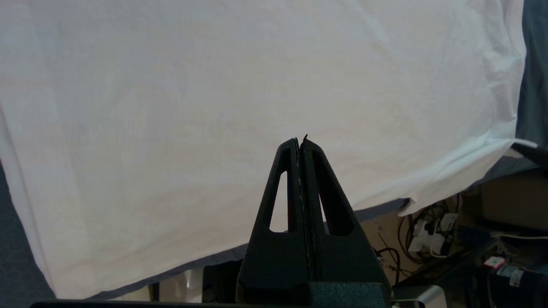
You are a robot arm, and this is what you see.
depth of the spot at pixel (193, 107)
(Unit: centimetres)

22.0 cm

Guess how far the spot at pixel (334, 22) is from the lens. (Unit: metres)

0.286 m

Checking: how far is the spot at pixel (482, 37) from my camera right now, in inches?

16.3 in

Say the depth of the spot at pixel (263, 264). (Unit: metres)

0.075 m

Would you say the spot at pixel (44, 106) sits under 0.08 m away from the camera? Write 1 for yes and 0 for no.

0

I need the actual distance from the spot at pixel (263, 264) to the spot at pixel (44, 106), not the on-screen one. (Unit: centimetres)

18.6 cm

